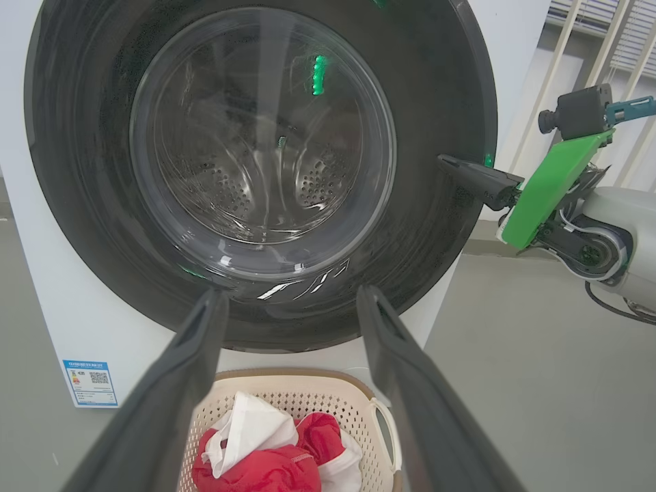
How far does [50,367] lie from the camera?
0.61 meters

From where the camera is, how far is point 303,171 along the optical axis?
1.443 feet

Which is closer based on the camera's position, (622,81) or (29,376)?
(29,376)

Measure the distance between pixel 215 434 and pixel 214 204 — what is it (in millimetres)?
327

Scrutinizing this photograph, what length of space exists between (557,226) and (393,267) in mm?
204

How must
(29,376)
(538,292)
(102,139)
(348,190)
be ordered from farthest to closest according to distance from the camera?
(538,292) > (29,376) > (348,190) > (102,139)

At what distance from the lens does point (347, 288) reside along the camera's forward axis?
458 mm

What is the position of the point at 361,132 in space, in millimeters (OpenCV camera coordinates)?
(40, -134, 408)

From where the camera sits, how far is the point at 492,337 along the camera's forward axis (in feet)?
3.14

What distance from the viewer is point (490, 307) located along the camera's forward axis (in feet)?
3.62

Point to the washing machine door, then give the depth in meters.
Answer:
(262, 137), 0.414 meters

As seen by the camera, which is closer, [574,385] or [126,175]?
[126,175]

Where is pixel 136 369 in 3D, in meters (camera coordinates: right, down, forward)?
(-0.311, 0.201, 0.508)

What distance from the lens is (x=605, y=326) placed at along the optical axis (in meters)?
1.11

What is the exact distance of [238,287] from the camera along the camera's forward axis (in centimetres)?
44.8

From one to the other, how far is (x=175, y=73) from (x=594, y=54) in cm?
179.0

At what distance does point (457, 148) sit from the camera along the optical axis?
36.8cm

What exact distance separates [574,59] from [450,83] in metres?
1.56
